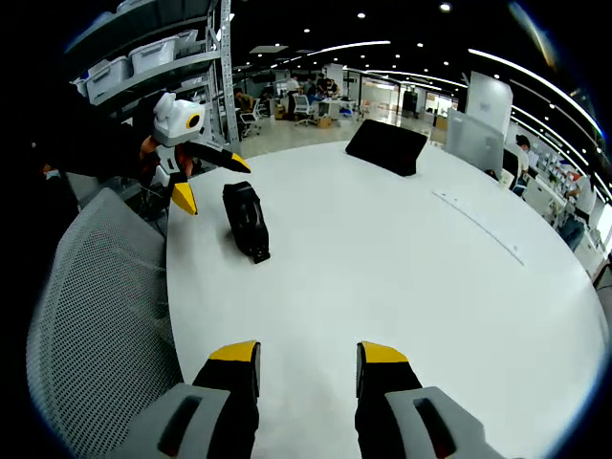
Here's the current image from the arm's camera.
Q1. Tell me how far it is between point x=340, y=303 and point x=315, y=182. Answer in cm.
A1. ~28.2 centimeters.

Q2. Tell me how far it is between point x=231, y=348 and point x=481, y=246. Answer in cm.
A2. ~40.6 centimeters.

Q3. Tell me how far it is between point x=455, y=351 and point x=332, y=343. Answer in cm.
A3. ~14.7 centimeters.

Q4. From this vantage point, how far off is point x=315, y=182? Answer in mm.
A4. ~418 millimeters.

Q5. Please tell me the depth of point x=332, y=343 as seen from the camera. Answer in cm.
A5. ~18.4 centimeters.

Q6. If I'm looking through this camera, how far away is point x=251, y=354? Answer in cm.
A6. ~8.6 centimeters.

